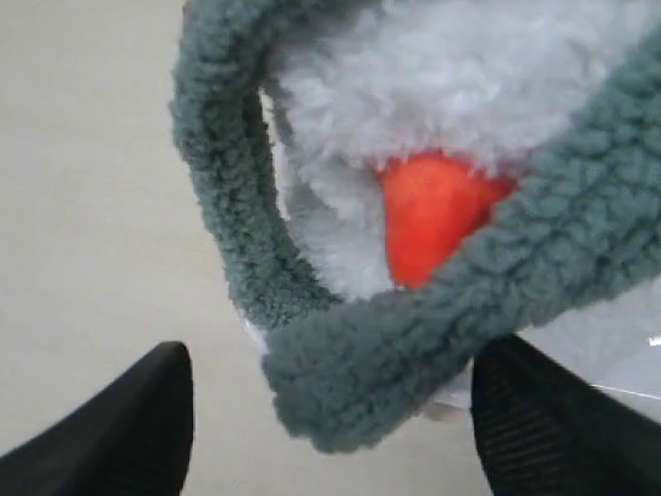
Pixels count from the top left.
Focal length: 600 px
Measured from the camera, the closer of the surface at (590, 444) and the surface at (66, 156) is the surface at (590, 444).
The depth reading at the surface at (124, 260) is 35 centimetres.
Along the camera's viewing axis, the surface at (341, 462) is 28 centimetres out.
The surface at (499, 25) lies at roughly 10 centimetres from the camera.
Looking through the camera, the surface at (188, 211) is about 34 centimetres away.
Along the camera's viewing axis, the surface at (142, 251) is 35 centimetres out.
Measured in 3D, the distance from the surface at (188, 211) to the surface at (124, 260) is 5 centimetres.
